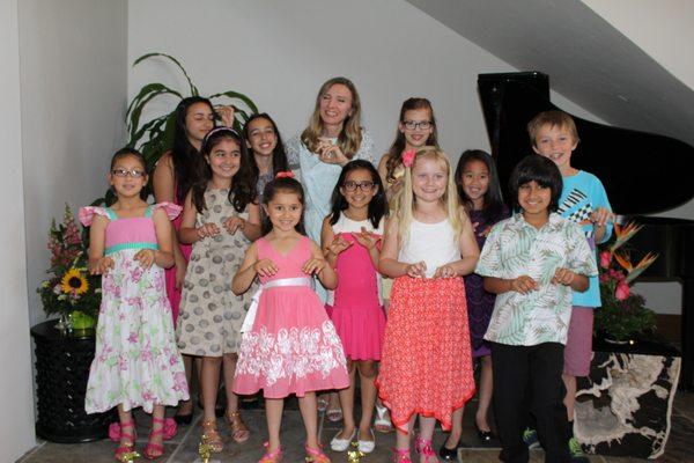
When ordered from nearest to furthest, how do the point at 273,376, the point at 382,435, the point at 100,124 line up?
the point at 273,376 → the point at 382,435 → the point at 100,124

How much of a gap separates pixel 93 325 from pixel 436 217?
1.61m

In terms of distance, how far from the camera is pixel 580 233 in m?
2.54

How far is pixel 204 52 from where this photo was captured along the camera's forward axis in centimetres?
488

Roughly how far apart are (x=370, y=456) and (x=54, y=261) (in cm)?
164

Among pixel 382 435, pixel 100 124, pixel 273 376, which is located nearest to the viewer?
pixel 273 376

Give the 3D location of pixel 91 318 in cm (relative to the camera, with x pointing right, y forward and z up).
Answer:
(-114, 298, -39)

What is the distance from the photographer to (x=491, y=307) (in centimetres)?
300

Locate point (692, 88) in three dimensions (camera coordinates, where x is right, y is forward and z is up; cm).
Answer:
(162, 312, 67)

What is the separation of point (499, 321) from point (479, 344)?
1.48 ft

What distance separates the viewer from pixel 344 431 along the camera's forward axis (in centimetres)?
292

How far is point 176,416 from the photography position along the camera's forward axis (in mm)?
3184

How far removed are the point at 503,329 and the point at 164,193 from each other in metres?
1.69

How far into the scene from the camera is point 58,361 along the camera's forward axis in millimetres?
2887

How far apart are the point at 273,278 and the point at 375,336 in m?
0.51

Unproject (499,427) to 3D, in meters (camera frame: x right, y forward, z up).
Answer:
(0.60, 2.62, -0.77)

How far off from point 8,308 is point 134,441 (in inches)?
30.0

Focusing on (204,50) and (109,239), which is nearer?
(109,239)

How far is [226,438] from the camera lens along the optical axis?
2988mm

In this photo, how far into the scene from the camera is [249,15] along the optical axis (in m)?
4.86

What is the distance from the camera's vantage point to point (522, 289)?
96.7 inches

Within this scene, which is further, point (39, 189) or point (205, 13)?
point (205, 13)

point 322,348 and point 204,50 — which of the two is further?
point 204,50
